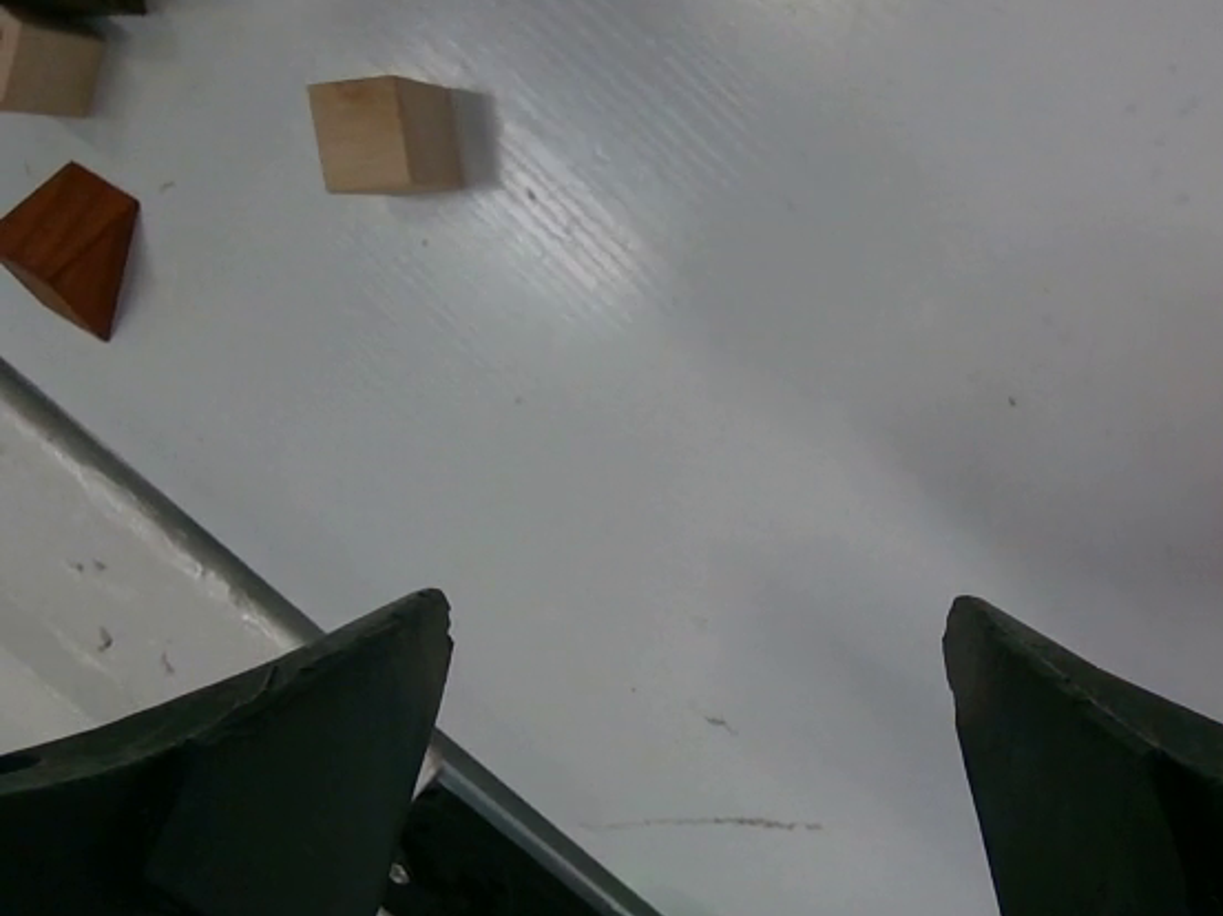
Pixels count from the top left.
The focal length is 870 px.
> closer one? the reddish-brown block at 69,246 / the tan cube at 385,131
The tan cube.
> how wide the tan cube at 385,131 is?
4.2 centimeters.
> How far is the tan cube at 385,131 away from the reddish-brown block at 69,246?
13.8 centimeters.
